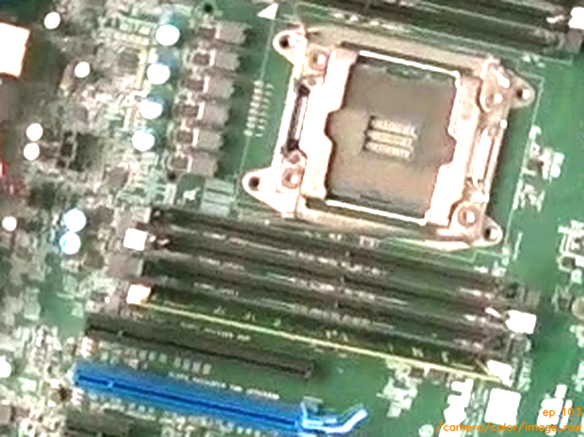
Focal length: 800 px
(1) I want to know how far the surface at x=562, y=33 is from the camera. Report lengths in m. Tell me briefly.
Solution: The estimated depth of the surface at x=562, y=33 from the camera is 0.303 m.
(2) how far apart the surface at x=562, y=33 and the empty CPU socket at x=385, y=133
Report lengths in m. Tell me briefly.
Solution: The distance from the surface at x=562, y=33 to the empty CPU socket at x=385, y=133 is 0.076 m.
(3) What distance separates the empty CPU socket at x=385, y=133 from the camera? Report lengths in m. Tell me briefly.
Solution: In this image, the depth of the empty CPU socket at x=385, y=133 is roughly 0.315 m.
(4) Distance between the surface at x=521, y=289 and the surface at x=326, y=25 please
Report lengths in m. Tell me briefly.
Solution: Between the surface at x=521, y=289 and the surface at x=326, y=25, the distance is 0.126 m.
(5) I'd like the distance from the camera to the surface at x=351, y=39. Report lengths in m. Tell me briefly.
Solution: Along the camera's viewing axis, the surface at x=351, y=39 is 0.311 m out.
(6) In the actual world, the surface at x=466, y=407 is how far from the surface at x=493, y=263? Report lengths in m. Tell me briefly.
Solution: Measured point to point, the surface at x=466, y=407 and the surface at x=493, y=263 are 0.059 m apart.
